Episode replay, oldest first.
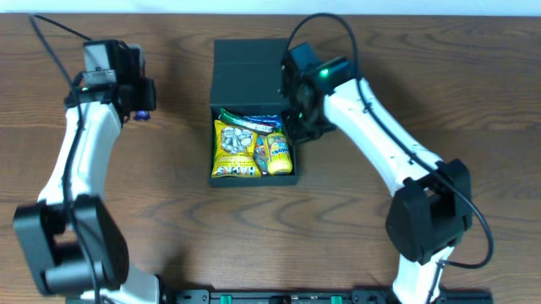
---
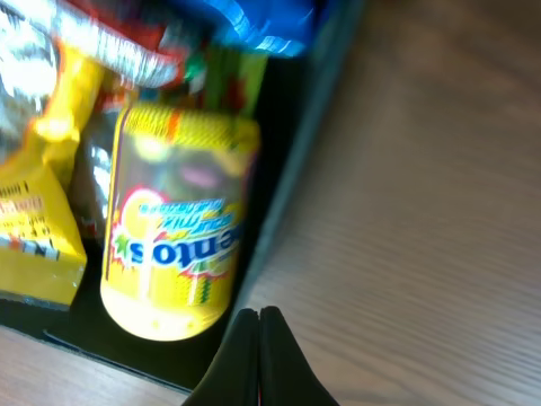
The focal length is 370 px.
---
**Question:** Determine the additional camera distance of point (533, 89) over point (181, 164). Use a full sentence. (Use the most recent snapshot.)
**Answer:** The additional distance from the camera to point (533, 89), beyond point (181, 164), is 4.6 cm.

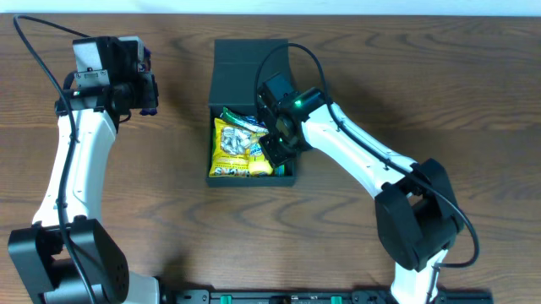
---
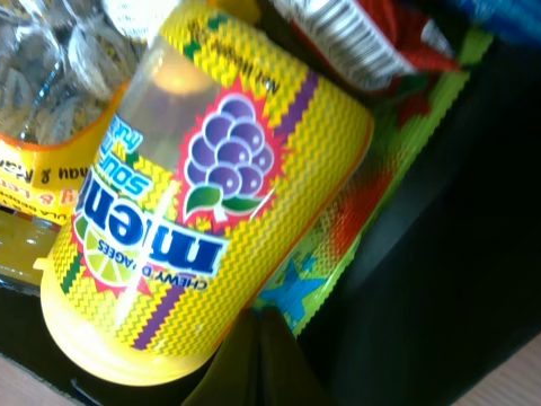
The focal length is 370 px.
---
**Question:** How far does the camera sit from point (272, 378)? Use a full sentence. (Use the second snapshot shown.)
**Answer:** In camera coordinates, point (272, 378) has a depth of 6.0 cm.

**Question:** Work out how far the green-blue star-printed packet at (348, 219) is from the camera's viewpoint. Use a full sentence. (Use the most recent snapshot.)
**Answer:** The camera sees the green-blue star-printed packet at (348, 219) at a depth of 10.2 cm.

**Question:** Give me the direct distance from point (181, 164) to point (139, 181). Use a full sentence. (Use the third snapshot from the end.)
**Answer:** The distance separating point (181, 164) and point (139, 181) is roughly 1.7 cm.

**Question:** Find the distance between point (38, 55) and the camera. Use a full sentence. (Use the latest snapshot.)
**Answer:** Judging by eye, point (38, 55) is 9.3 cm from the camera.

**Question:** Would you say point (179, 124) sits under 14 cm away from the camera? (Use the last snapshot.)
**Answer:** Yes.

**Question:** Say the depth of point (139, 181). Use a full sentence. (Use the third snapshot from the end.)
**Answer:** Along the camera's viewing axis, point (139, 181) is 12.9 cm out.

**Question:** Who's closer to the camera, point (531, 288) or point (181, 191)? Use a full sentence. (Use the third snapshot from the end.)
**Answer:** In the depth comparison of point (531, 288) and point (181, 191), the closer one is point (181, 191).

